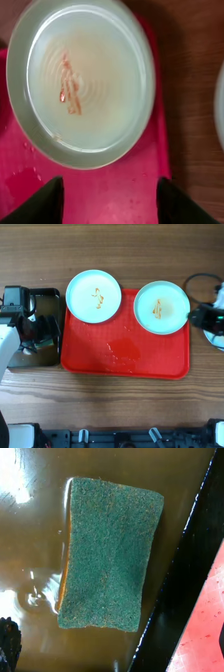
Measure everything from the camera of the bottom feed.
the green sponge located at x=106, y=563 camera depth = 13 cm.
finger alignment to the green sponge located at x=106, y=563 = Left: 1 cm, up: 1 cm.
